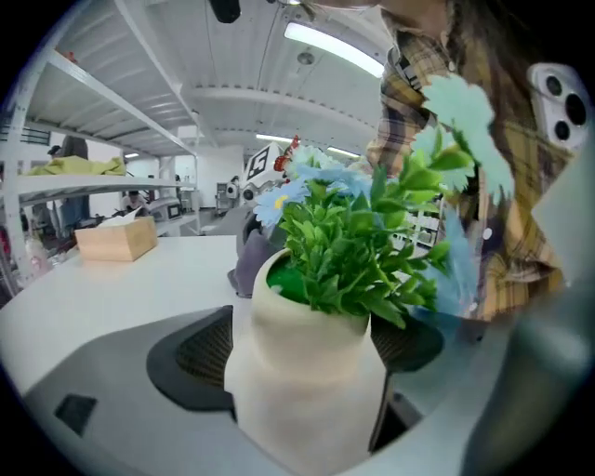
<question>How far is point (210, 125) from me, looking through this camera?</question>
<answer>2.81 m</answer>
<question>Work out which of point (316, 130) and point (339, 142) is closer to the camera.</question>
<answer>point (316, 130)</answer>
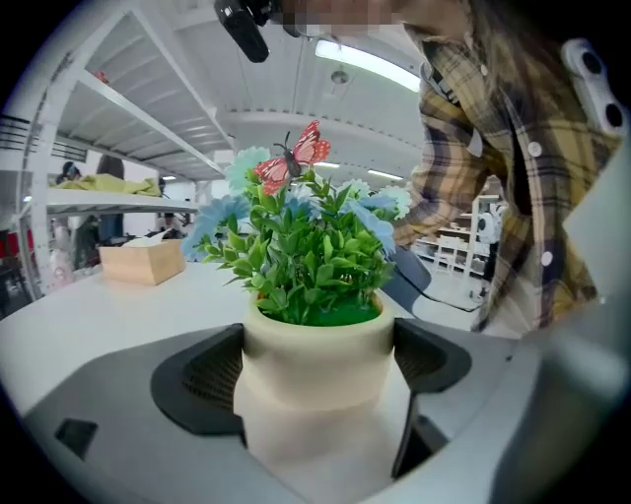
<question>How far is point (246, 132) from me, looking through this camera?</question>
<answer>2.57 m</answer>
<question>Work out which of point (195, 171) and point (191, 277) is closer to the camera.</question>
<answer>point (191, 277)</answer>
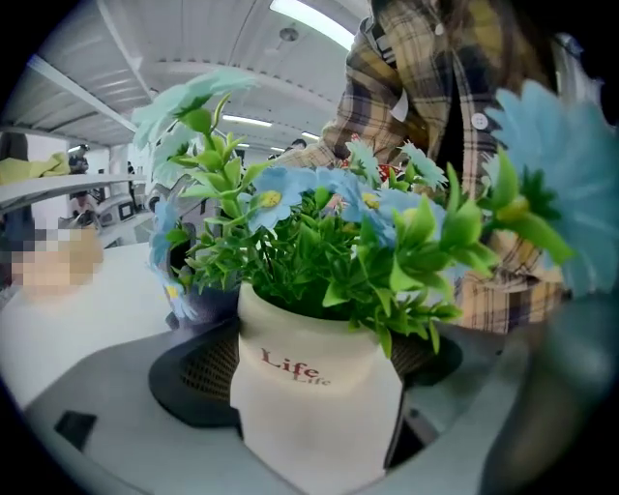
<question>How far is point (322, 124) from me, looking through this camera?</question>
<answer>3.49 m</answer>
